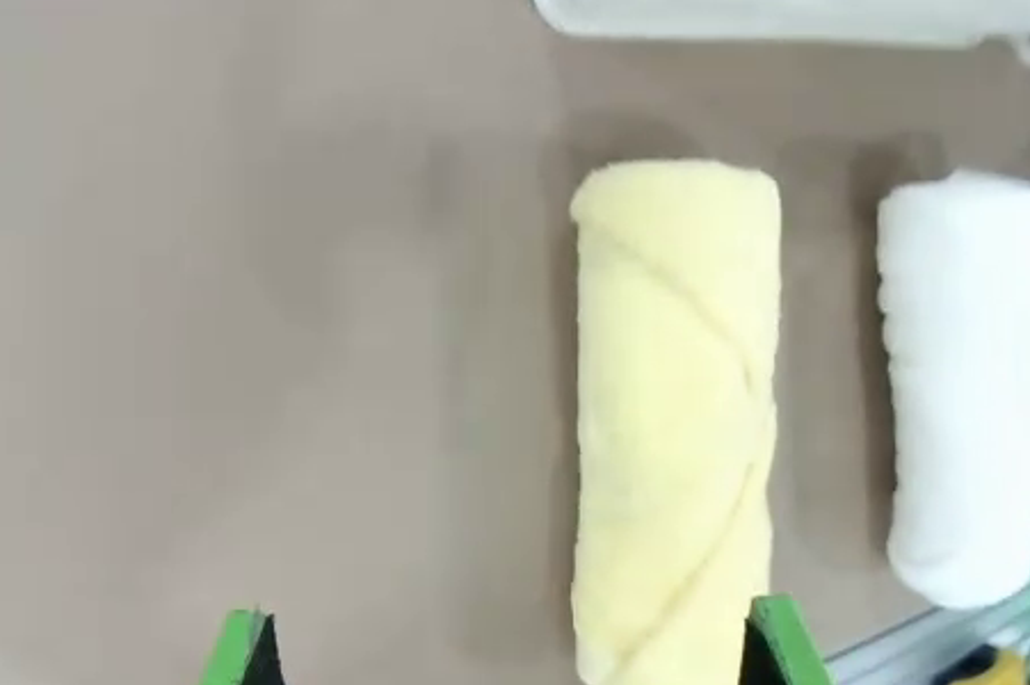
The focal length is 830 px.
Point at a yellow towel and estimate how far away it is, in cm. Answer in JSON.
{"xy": [677, 437], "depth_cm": 28.8}
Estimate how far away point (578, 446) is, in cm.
32.5
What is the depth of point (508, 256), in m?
0.33
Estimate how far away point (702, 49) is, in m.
0.34
